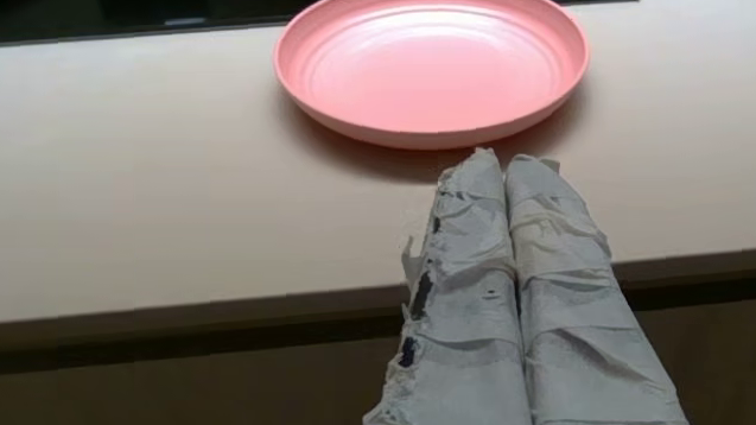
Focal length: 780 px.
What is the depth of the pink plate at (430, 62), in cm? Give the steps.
True size ≈ 19.1 cm
Edge pixels: (275, 62), (586, 62)
Size in the image = 586 - 275 = 311 px
Depth = focal length * true size / size in the image = 780 * 19.1 / 311 = 47.9 cm
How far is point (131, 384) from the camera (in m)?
0.388
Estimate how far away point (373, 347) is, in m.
0.391
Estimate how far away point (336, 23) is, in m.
0.525
